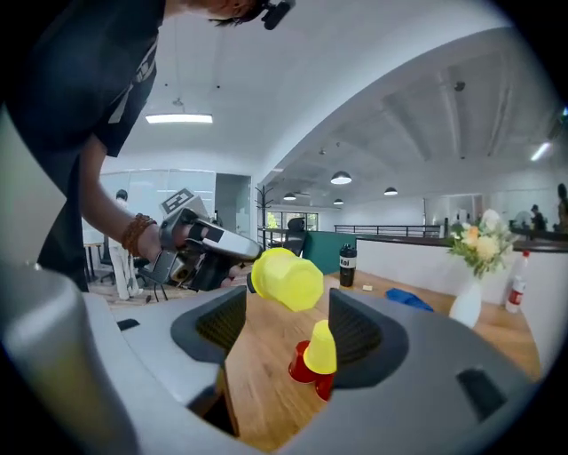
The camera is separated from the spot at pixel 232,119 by 2.397 metres.
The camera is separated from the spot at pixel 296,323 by 0.379 metres.
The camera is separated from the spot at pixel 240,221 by 3.840 metres.
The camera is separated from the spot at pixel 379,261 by 0.687 metres.
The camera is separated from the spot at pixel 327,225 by 6.263 metres.
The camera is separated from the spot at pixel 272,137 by 2.540 metres.
